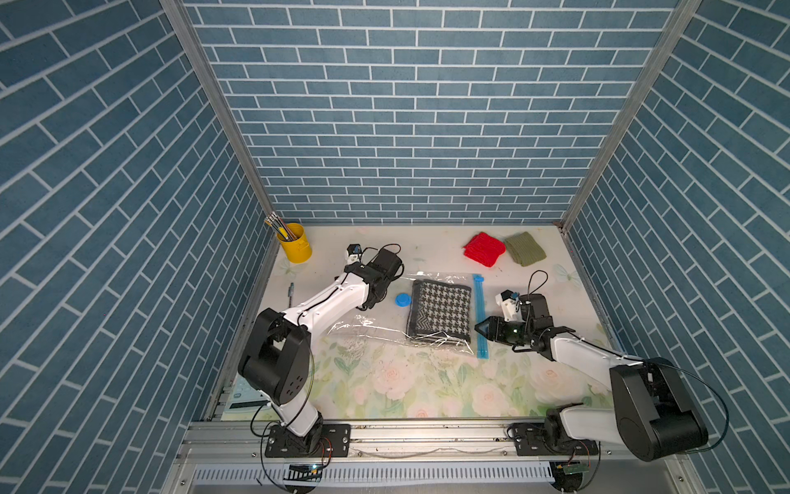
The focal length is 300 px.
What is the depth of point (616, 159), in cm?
97.6
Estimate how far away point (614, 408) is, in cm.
46.9
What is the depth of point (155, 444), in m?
0.67
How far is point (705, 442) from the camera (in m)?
0.43
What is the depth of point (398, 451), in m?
0.74
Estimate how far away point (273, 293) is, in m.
1.04
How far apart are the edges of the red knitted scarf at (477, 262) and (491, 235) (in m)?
0.12
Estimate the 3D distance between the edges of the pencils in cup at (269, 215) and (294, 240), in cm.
11.6
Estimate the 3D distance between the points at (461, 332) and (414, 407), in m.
0.24
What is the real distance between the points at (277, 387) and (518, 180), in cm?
100.0
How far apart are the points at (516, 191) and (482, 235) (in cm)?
21.0
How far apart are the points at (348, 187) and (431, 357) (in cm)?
66.8
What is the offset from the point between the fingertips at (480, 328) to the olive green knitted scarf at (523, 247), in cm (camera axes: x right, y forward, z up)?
20.0, 19.4, 24.5
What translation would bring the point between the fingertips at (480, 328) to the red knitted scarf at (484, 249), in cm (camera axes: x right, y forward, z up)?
6.1, 19.4, 23.9
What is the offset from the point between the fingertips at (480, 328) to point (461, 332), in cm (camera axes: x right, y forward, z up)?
-5.9, -1.4, -0.7
